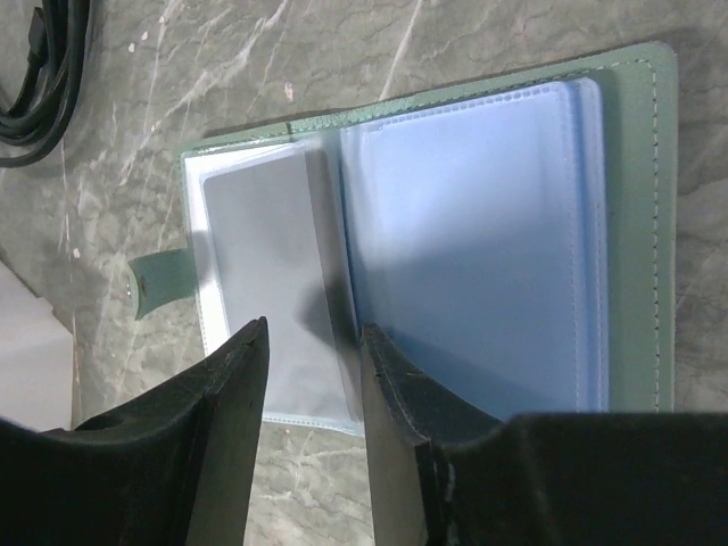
the surface at [291, 316] camera distance: 167 mm
which nearer the surface at [195, 464] or the surface at [614, 231]: the surface at [195, 464]
spatial distance the surface at [142, 304] to the surface at [291, 316]: 64 mm
